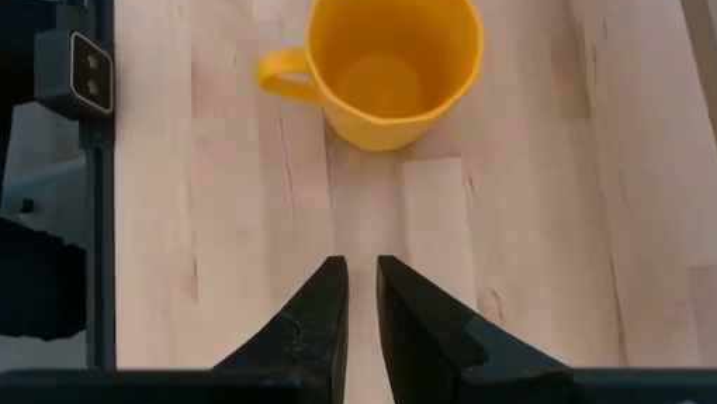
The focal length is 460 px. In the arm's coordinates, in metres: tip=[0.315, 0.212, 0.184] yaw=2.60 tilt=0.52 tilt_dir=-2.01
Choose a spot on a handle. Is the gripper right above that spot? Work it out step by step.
Handle: at (284, 62)
Going straight down, the gripper lands at: (356, 269)
Error right in the picture ≈ -0.039 m
Error up in the picture ≈ 0.109 m
Picture right, in the arm's axes = (cos(yaw), sin(yaw)) = (cos(2.60), sin(2.60)) = (-0.857, 0.516)
Picture up, in the arm's axes = (-sin(yaw), cos(yaw)) = (-0.516, -0.857)
Move = error right * picture right + error up * picture up = -0.039 * (-0.857, 0.516) + 0.109 * (-0.516, -0.857) = (-0.023, -0.114) m
Goal = tip + move = (0.315, 0.212) + (-0.023, -0.114) = (0.292, 0.098) m
Length of the move = sqrt((-0.023)^2 + (-0.114)^2) = 0.116 m
Lined up (within 0.02 m)? 0.116 >= 0.02, so no
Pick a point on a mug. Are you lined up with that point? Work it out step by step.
Mug: at (387, 58)
Going straight down, the gripper lands at: (356, 269)
Error right in the picture ≈ 0.023 m
Error up in the picture ≈ 0.144 m
Picture right, in the arm's axes = (cos(yaw), sin(yaw)) = (cos(2.60), sin(2.60)) = (-0.857, 0.516)
Picture up, in the arm's axes = (-sin(yaw), cos(yaw)) = (-0.516, -0.857)
Move = error right * picture right + error up * picture up = 0.023 * (-0.857, 0.516) + 0.144 * (-0.516, -0.857) = (-0.094, -0.112) m
Goal = tip + move = (0.315, 0.212) + (-0.094, -0.112) = (0.221, 0.100) m
Length of the move = sqrt((-0.094)^2 + (-0.112)^2) = 0.146 m
Lined up (within 0.02 m)? 0.146 >= 0.02, so no
